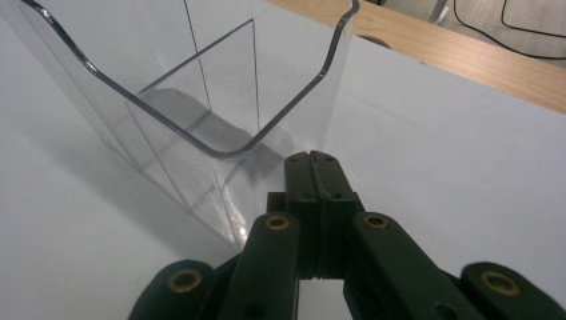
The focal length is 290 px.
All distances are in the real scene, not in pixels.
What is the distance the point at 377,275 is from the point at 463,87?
0.693 ft

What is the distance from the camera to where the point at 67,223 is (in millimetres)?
148

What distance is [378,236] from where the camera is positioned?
6.6 cm

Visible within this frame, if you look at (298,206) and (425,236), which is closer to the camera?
(298,206)

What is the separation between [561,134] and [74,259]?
0.980ft

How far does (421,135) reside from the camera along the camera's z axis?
0.619 feet

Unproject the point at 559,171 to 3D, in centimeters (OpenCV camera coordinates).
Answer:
(16.9, 0.7, 17.6)

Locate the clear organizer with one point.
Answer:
(194, 100)

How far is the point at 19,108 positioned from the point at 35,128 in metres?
0.025

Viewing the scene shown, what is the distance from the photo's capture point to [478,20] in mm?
1366

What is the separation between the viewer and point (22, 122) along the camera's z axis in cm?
18.5

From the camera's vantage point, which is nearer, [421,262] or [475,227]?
[421,262]

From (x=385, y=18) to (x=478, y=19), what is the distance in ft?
4.748

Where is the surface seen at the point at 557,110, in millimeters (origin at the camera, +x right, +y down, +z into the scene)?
(222, -40, 233)

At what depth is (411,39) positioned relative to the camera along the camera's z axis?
0.282m

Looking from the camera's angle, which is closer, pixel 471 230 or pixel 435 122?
pixel 471 230

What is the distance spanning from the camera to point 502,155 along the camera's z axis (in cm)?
18.1

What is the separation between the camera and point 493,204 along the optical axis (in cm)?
16.2
